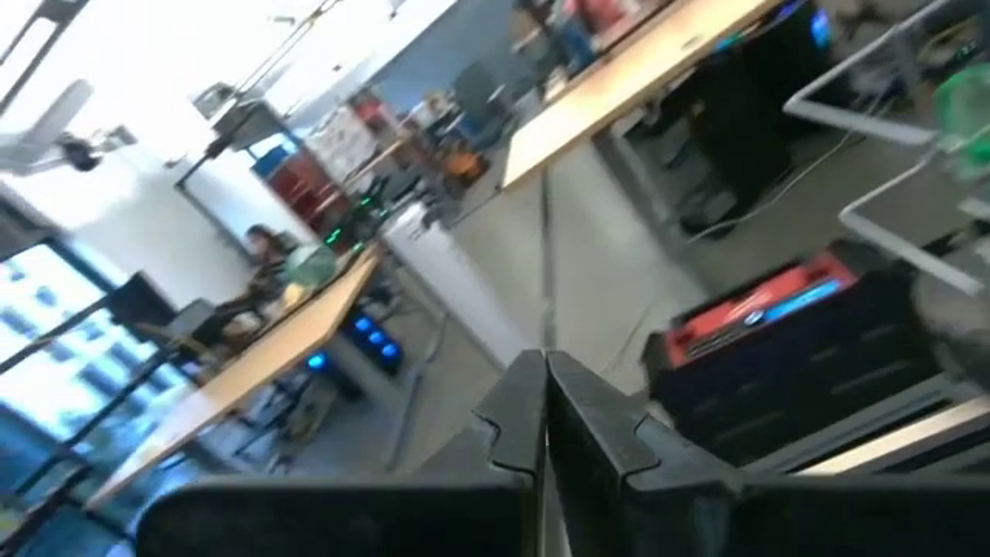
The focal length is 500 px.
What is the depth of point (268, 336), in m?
2.910
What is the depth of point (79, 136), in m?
4.392
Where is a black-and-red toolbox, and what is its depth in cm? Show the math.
Location: (802, 347)
Endpoints: (668, 411), (909, 295)
Size in the image = √((909 − 668)² + (411 − 295)²) = 267 px
Physical size ≈ 50.5 cm
Distance = focal length × physical size ÷ size in the image = 500 × 50.5 ÷ 267 = 94.6 cm
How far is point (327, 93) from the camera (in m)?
4.229
